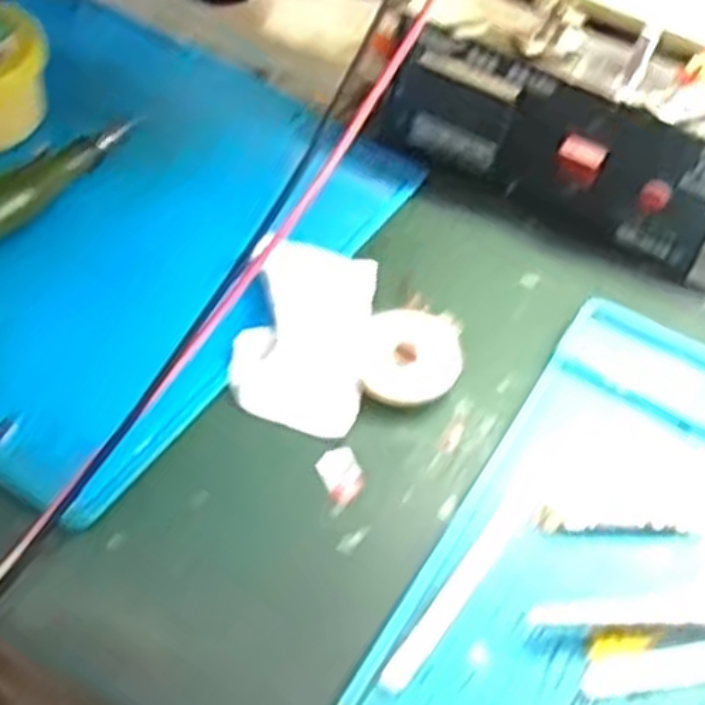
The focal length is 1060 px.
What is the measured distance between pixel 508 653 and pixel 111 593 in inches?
5.50

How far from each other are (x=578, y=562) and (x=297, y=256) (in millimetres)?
173

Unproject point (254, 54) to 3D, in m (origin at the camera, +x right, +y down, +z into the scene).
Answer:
(-0.053, -0.159, 0.561)

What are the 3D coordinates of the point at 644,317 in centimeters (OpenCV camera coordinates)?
(13.1, -1.6, 47.6)

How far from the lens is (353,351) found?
0.438 metres

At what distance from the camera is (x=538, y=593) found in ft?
1.268

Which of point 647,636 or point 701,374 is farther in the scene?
point 701,374

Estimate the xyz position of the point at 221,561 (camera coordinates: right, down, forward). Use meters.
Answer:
(-0.047, 0.075, 0.388)

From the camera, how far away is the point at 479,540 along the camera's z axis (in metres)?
0.399

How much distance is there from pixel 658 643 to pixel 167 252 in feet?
0.841

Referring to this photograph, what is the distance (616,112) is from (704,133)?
38mm

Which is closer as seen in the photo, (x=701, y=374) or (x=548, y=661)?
(x=548, y=661)

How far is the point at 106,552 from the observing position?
1.263 feet

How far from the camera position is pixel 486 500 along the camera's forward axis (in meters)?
0.410

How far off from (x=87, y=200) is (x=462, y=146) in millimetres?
174

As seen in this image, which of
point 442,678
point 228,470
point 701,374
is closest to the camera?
point 442,678

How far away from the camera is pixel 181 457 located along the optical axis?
0.413 metres

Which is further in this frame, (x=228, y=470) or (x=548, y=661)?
(x=228, y=470)

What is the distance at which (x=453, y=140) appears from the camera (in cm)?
49.5

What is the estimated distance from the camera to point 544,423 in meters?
0.434

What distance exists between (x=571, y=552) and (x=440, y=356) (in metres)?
0.098

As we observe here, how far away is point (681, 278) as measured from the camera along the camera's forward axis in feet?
1.613

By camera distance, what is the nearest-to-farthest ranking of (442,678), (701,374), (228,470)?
(442,678) < (228,470) < (701,374)
